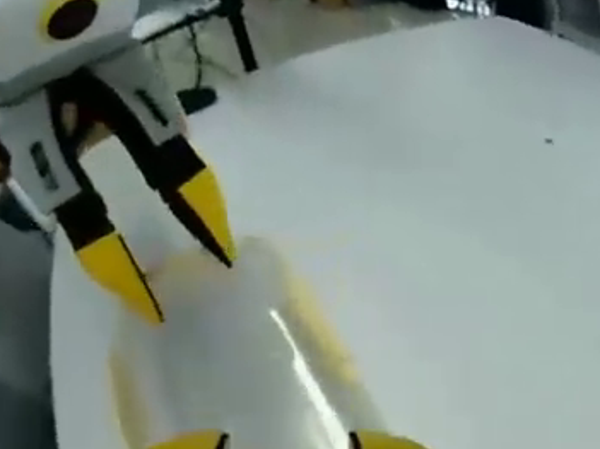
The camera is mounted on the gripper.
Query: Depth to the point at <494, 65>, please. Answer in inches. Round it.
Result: 22in
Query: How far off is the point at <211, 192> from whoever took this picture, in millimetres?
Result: 179mm
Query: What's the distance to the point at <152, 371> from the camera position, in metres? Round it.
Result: 0.24m
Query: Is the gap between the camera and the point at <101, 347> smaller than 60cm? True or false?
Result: true
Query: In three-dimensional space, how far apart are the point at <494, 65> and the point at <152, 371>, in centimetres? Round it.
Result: 69cm
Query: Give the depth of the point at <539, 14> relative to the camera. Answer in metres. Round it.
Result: 2.70m
